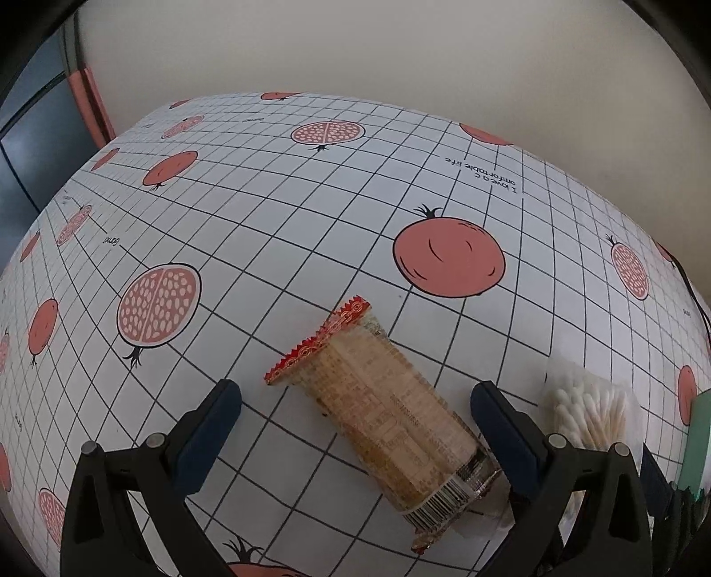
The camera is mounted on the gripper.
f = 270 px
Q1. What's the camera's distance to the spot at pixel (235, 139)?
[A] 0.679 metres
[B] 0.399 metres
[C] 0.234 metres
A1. [C]

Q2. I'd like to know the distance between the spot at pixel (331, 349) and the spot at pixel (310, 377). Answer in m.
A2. 0.013 metres

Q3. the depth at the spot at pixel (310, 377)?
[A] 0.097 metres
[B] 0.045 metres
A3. [A]

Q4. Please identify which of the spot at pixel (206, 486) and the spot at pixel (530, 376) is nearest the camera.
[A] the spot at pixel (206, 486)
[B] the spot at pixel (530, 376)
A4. [A]

